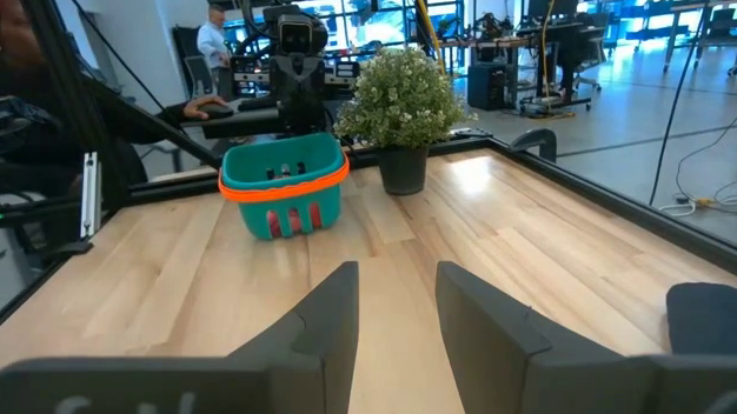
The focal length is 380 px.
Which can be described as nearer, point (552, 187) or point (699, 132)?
point (552, 187)

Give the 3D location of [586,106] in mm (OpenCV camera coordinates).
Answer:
(2708, -1248, 4699)

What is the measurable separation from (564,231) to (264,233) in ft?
1.248

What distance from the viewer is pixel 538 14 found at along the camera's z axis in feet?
14.194

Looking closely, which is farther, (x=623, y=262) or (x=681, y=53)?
(x=681, y=53)

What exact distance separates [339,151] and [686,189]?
282.0 centimetres

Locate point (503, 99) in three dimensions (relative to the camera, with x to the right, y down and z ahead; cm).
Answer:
(168.5, -134.6, 475.4)

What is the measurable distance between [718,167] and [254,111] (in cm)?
317.0

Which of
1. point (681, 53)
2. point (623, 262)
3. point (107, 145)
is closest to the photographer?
point (623, 262)

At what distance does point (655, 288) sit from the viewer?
34.7 centimetres

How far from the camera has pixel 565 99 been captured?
4532 mm

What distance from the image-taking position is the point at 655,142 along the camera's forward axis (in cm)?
328.0

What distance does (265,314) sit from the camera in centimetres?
37.3

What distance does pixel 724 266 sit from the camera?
1.182 feet

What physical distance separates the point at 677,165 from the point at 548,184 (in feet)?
9.820

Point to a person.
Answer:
(213, 38)

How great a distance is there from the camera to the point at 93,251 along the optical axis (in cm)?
55.4

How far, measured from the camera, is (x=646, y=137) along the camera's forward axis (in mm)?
3421
